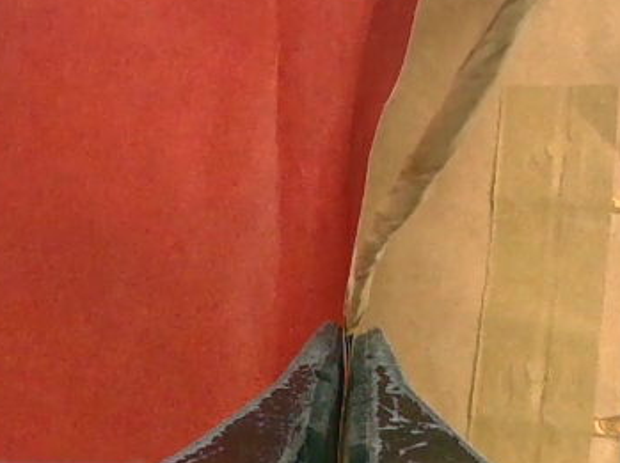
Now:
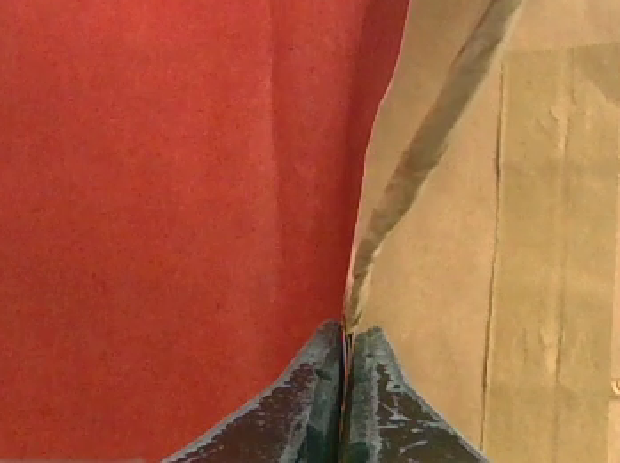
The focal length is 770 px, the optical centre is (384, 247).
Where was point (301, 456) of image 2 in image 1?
on the gripper
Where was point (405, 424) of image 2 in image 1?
on the gripper
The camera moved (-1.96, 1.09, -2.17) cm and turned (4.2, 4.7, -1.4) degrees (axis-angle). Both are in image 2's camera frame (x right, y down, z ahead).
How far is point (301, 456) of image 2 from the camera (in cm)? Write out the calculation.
Match in image 1: it moves with the camera, so can't triangulate
Depth by eye ≈ 8.6 cm
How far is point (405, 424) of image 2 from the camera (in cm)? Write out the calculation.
Match in image 1: it moves with the camera, so can't triangulate
Depth by eye ≈ 9.4 cm
